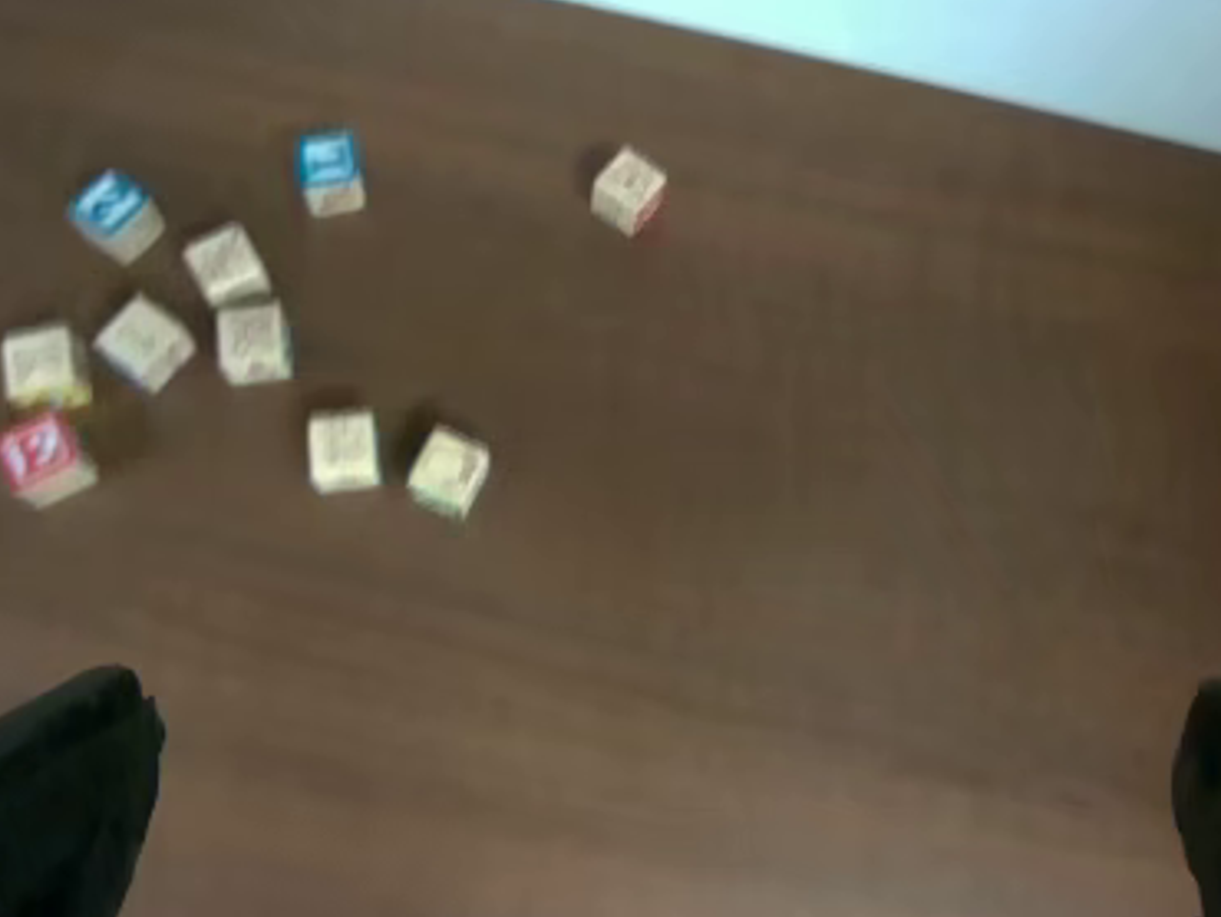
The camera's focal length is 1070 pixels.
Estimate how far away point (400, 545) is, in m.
0.538
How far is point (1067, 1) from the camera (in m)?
0.620
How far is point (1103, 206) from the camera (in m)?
0.687
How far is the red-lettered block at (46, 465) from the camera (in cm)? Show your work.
Actual span: about 3.9 cm
Opposite edges: (25, 423), (62, 497)
Span in the image = sqrt((62 - 25)^2 + (497 - 423)^2) = 83 px
Distance from the camera = focal length * actual span / span in the image = 1070 * 3.9 / 83 = 50.3 cm
